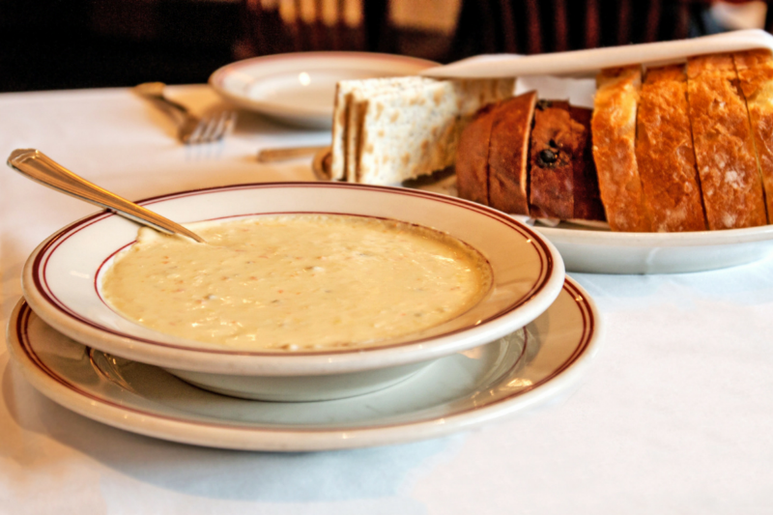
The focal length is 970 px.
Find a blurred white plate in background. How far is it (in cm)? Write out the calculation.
Location: (304, 81)
Edges: (219, 93), (436, 64)
Size in the image = sqrt((436 - 219)**2 + (93 - 64)**2) = 219 px
Real size ~ 19.6 cm
Depth = focal length * real size / size in the image = 970 * 19.6 / 219 = 86.8 cm
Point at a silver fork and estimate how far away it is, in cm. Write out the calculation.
Location: (186, 118)
Edges: (134, 87), (224, 135)
Size in the image = sqrt((224 - 134)**2 + (135 - 87)**2) = 102 px
Real size ~ 8.1 cm
Depth = focal length * real size / size in the image = 970 * 8.1 / 102 = 77.0 cm
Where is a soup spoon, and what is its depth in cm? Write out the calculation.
Location: (89, 191)
Edges: (8, 157), (205, 242)
Size in the image = sqrt((205 - 8)**2 + (242 - 157)**2) = 215 px
Real size ~ 9.8 cm
Depth = focal length * real size / size in the image = 970 * 9.8 / 215 = 44.2 cm
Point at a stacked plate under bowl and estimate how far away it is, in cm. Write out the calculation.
Location: (307, 386)
Edges: (13, 342), (597, 332)
Size in the image = sqrt((597 - 13)**2 + (342 - 332)**2) = 584 px
Real size ~ 21.9 cm
Depth = focal length * real size / size in the image = 970 * 21.9 / 584 = 36.4 cm
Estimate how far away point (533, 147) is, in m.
0.528
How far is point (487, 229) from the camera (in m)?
0.443
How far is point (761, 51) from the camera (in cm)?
52.7
